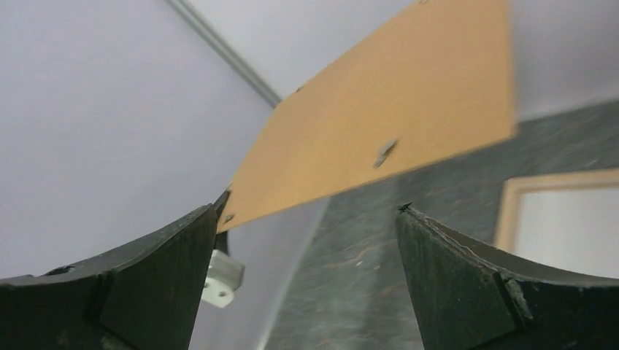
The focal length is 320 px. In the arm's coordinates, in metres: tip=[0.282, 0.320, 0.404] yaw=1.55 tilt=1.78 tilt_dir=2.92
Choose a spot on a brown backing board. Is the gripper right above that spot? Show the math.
Brown backing board: at (415, 87)
Going straight down, the gripper lands: below the picture
Gap right in the picture ≈ 0.074 m
Gap up in the picture ≈ 0.123 m
Picture right, in the arm's axes = (cos(yaw), sin(yaw)) = (cos(1.55), sin(1.55)) = (0.021, 1.000)
Picture up, in the arm's axes = (-sin(yaw), cos(yaw)) = (-1.000, 0.021)
Move = gap right * picture right + gap up * picture up = 0.074 * (0.021, 1.000) + 0.123 * (-1.000, 0.021) = (-0.121, 0.077) m
Goal = tip + move = (0.282, 0.320) + (-0.121, 0.077) = (0.161, 0.397) m
Distance to move = sqrt((-0.121)^2 + 0.077^2) = 0.143 m
Lined up (within 0.02 m)? 0.143 >= 0.02, so no
